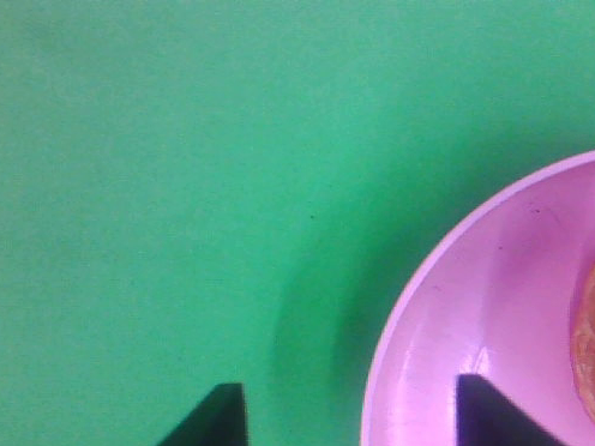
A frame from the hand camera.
Question: Question for the scene: gripper goes 20 cm ahead in its facing direction — is the pink plate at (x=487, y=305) still beyond it? True or false?
Answer: false

Question: Gripper aimed at the pink plate, within 4 cm? True or false?
Answer: false

